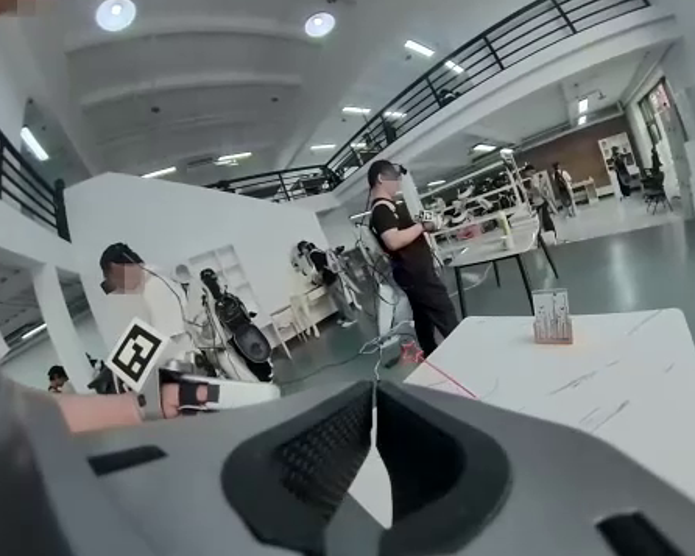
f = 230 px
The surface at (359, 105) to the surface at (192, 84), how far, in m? 4.05 metres.
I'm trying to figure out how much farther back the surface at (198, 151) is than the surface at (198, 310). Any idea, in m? 4.58 metres.
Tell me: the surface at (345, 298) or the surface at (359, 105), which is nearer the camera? The surface at (345, 298).
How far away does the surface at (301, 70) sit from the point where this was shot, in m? 4.44 metres.
